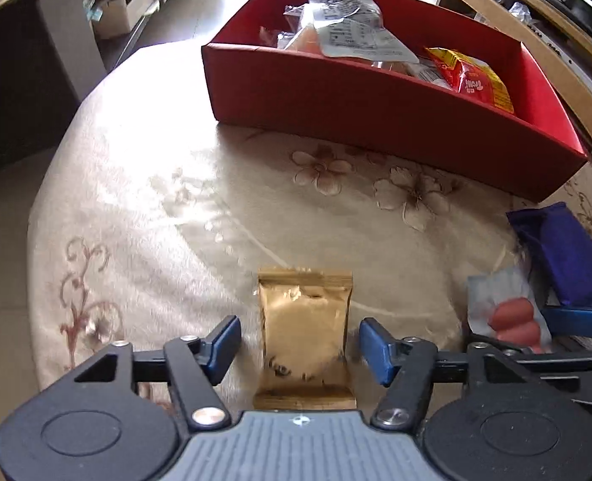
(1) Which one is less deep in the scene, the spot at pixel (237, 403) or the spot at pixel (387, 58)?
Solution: the spot at pixel (237, 403)
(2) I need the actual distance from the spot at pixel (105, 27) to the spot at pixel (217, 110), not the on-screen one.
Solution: 0.637 m
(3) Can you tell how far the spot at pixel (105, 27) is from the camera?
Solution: 0.499 m
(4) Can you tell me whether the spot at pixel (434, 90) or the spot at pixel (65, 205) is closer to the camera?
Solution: the spot at pixel (434, 90)
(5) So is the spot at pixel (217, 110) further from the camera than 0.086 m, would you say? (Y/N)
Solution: Y
